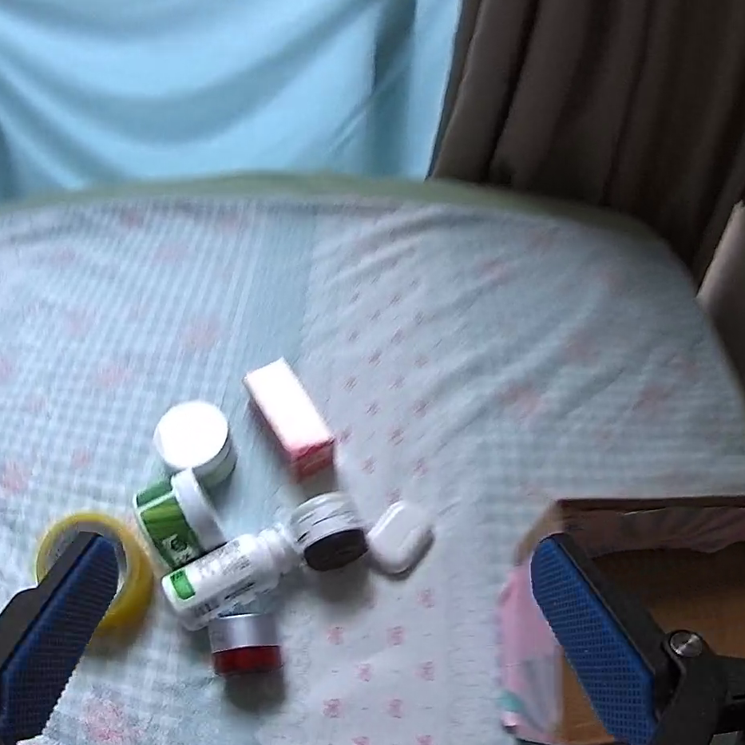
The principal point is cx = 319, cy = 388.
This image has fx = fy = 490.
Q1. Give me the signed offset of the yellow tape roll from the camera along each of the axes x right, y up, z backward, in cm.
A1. (-15.5, -14.8, -36.0)

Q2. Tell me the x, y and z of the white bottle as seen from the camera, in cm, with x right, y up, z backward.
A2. (-6.5, -12.9, -34.6)

